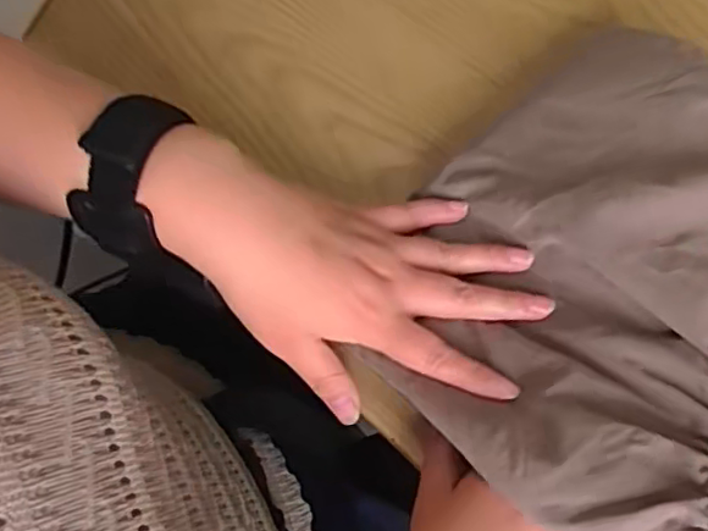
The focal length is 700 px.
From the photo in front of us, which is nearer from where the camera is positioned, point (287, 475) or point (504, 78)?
point (504, 78)

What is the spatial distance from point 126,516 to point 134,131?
0.500 feet

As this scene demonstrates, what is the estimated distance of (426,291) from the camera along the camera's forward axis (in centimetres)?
33.8

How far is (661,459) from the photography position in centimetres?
28.1

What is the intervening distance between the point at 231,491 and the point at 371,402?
8.5 cm

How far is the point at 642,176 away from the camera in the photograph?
0.33 meters

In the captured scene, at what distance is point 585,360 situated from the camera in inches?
12.63

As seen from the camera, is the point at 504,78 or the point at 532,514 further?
the point at 504,78

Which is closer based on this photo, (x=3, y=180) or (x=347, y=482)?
(x=3, y=180)

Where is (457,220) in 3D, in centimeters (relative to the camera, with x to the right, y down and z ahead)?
(5.7, -2.4, 37.5)

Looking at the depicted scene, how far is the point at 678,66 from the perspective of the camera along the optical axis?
0.35 meters

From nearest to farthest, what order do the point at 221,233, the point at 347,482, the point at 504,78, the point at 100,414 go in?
the point at 100,414 → the point at 221,233 → the point at 504,78 → the point at 347,482

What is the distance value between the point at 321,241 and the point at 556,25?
0.746 ft

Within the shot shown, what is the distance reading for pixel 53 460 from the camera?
0.759 feet

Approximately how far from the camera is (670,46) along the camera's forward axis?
35.8 centimetres

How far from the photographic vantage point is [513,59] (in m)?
0.43

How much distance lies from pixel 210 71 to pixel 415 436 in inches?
10.04

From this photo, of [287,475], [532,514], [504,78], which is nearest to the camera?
[532,514]

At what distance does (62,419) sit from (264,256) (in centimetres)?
10.9

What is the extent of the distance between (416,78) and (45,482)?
306mm

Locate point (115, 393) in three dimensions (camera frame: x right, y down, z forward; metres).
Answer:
(-0.085, 0.048, 0.269)

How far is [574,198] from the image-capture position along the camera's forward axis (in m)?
0.34

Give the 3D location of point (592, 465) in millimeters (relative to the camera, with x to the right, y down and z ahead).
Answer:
(103, 86, 283)
